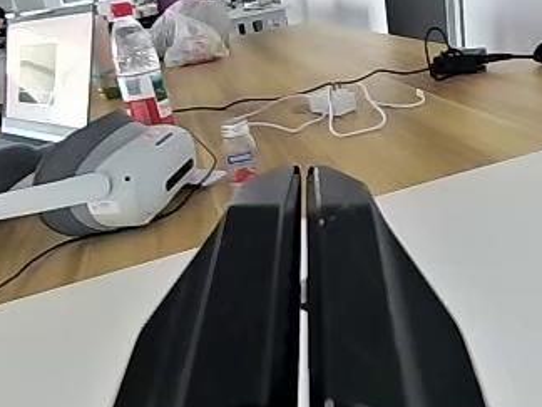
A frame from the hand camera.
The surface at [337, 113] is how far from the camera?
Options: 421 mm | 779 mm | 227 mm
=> 779 mm
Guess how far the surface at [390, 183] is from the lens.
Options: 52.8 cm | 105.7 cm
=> 52.8 cm
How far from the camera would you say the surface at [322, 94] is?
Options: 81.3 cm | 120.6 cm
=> 81.3 cm
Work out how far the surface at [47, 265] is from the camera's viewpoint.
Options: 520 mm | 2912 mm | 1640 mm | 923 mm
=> 520 mm
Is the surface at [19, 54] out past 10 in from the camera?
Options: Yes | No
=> Yes
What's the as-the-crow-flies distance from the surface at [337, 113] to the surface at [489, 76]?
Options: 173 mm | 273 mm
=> 273 mm
